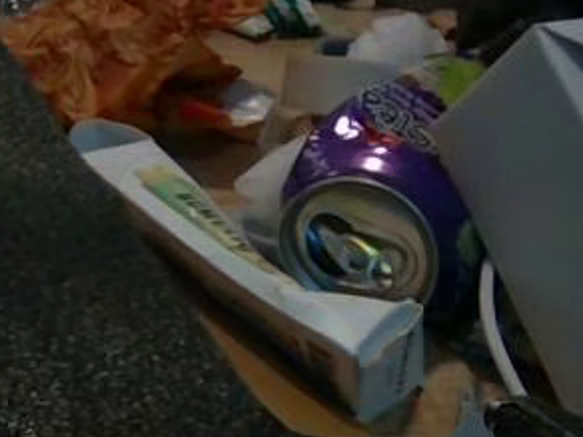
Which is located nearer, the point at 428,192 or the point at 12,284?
the point at 12,284

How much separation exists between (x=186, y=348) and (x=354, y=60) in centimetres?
19.1

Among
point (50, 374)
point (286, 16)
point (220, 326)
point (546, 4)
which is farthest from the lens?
point (286, 16)

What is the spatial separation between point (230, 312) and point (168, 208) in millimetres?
39

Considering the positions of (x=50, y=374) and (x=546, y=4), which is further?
(x=546, y=4)

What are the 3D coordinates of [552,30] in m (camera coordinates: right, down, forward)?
(0.063, -0.045, 0.216)

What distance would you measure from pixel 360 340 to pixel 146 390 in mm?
62

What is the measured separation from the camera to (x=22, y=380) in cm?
15.3

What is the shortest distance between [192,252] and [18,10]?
1.028 ft

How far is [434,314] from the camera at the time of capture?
24.5 centimetres

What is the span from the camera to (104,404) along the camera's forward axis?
0.159 metres

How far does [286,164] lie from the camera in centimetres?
27.6

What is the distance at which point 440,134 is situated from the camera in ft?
0.832

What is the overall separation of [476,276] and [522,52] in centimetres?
6.4

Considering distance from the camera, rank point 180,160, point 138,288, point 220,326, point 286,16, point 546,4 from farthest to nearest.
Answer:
point 286,16 > point 180,160 > point 546,4 > point 220,326 > point 138,288

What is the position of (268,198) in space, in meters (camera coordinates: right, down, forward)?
(-0.008, -0.006, 0.275)

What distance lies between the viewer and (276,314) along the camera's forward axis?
0.219 metres

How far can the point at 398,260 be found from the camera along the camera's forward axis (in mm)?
241

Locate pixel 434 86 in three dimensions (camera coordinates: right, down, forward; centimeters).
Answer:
(4.7, -4.3, 28.8)

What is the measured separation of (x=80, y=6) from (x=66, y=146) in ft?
0.549

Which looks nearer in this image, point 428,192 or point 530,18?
point 428,192

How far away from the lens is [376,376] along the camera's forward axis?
212 millimetres

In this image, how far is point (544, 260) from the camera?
0.734 ft
